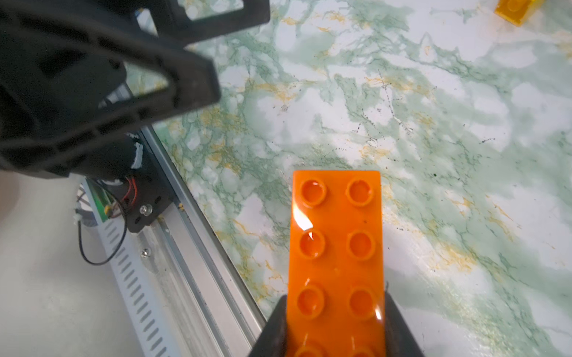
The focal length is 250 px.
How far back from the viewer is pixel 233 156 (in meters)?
0.323

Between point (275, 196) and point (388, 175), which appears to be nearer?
point (388, 175)

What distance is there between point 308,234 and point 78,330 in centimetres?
39.9

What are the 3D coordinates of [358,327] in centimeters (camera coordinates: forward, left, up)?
(7.1, -2.2, -4.1)

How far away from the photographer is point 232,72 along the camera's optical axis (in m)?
0.356

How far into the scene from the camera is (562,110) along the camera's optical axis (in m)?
0.193

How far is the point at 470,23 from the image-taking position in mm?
244

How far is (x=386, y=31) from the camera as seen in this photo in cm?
28.1

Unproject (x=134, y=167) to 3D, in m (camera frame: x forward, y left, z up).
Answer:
(0.361, 0.196, 0.014)

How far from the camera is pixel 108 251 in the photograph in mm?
360

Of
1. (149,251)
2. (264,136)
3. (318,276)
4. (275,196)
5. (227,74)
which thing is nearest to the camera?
(318,276)

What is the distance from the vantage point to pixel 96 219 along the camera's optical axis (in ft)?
1.252

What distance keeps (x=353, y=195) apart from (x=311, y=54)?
282mm

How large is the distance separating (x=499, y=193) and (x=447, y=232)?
60 mm

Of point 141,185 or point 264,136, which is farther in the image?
point 141,185

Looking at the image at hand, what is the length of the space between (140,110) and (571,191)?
317mm

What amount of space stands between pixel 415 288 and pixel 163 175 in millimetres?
324

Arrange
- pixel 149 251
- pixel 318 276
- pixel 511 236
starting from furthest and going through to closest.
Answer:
1. pixel 149 251
2. pixel 511 236
3. pixel 318 276

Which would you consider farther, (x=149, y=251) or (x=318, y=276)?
(x=149, y=251)

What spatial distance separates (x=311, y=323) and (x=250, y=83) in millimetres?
315

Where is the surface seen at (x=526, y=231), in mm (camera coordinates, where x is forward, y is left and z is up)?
(187, -213, -44)

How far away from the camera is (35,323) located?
37.7 cm

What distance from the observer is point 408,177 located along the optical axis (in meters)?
0.235
